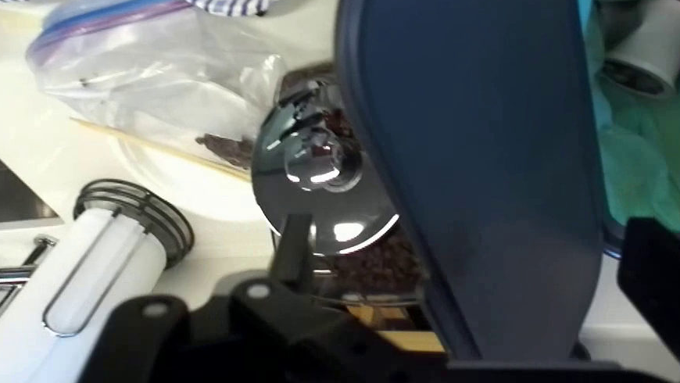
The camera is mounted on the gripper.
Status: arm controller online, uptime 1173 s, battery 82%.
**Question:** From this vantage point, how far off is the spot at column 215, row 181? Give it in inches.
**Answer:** 27.4

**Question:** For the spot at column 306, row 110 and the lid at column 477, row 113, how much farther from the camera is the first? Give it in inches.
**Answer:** 8.9

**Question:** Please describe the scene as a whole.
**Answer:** A clear lid with a rounded knob rests over dark brown, bean-like contents near the centre, partly hidden by a large, smooth, dark blue-grey object. To the left are a clear plastic bag, a thin wooden stick and a white cylinder with a dark wire frame at one end. Green fabric-like material is visible at the right, and black gripper parts occupy the lower edge.

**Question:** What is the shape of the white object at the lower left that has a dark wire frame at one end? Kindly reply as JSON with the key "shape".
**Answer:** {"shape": "cylindrical"}

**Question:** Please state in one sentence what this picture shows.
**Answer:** The picture shows a cluttered light-coloured surface, seen past black gripper parts, with a clear knobbed lid over dark brown contents, a large dark blue-grey object, a plastic bag and a white cylinder.

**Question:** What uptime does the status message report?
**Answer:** 1173 s

